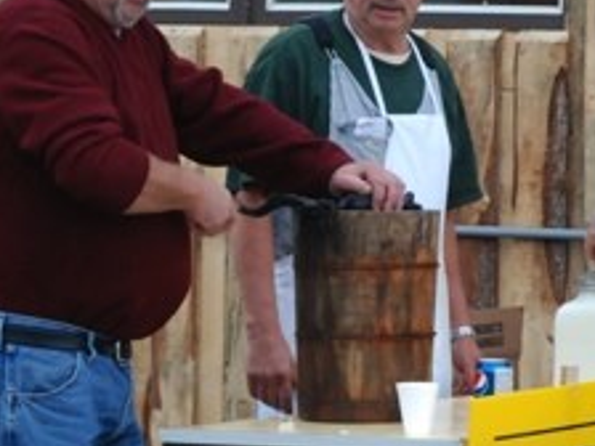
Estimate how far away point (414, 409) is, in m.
5.152
